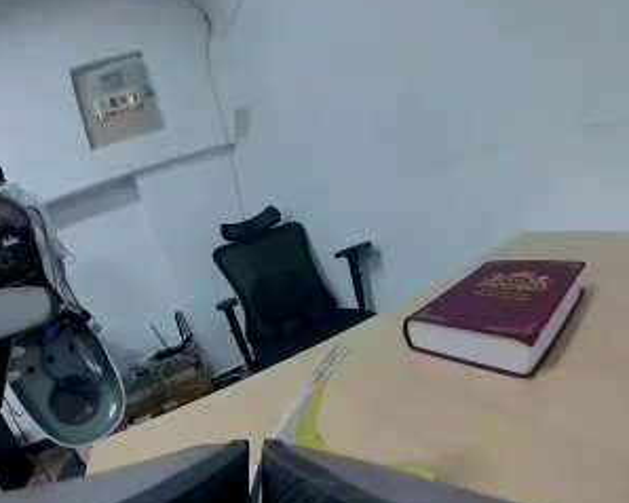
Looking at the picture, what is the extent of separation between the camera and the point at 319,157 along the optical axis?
4.590ft

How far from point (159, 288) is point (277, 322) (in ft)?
2.627

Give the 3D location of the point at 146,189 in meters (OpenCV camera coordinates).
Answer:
(-0.961, -0.381, 1.684)

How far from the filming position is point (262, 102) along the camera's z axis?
1.635m

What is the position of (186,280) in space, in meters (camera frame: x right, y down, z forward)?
(-0.752, 0.163, 1.776)

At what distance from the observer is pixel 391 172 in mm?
1090

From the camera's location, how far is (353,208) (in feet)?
4.362

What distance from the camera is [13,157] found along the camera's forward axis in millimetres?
1290

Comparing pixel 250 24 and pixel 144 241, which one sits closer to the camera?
pixel 250 24

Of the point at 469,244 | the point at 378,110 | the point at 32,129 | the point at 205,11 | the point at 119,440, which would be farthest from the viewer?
the point at 205,11

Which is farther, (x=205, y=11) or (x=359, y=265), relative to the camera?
(x=205, y=11)

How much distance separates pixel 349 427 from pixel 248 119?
1.880 m

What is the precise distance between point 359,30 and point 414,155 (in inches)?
17.46

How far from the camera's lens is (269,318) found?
151.0 centimetres

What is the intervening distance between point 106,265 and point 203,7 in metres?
1.780

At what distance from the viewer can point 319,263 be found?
1709 millimetres

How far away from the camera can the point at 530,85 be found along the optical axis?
0.631m

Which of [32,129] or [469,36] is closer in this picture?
[469,36]

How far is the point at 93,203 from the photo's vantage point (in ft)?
5.218

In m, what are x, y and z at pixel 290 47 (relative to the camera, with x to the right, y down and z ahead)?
(-0.080, -0.880, 1.272)

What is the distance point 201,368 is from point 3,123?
6.080 feet

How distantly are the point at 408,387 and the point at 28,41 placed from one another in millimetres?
2475

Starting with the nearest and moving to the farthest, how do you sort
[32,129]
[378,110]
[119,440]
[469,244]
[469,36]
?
[119,440] < [469,36] < [469,244] < [378,110] < [32,129]
